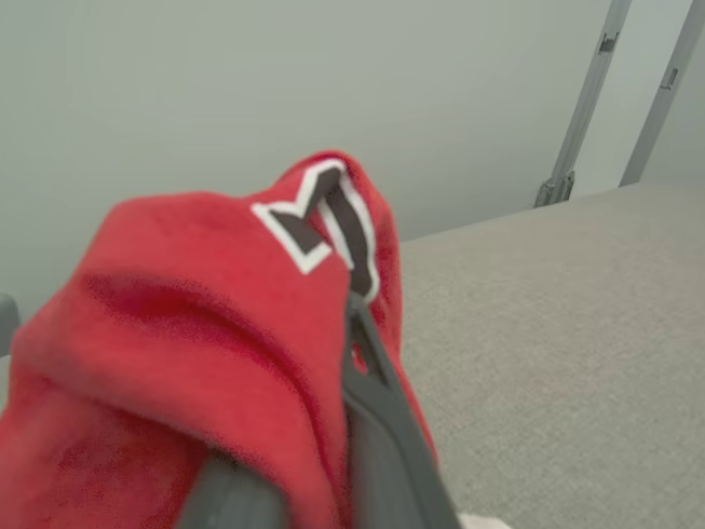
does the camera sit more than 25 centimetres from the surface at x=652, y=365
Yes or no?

Yes

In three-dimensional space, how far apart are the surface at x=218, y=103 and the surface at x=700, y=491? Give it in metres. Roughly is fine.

0.55

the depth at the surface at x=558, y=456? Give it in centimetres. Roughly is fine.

27

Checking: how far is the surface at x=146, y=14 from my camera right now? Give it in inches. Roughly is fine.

19

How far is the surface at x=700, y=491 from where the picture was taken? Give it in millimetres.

266

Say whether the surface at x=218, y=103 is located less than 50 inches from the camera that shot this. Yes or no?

Yes

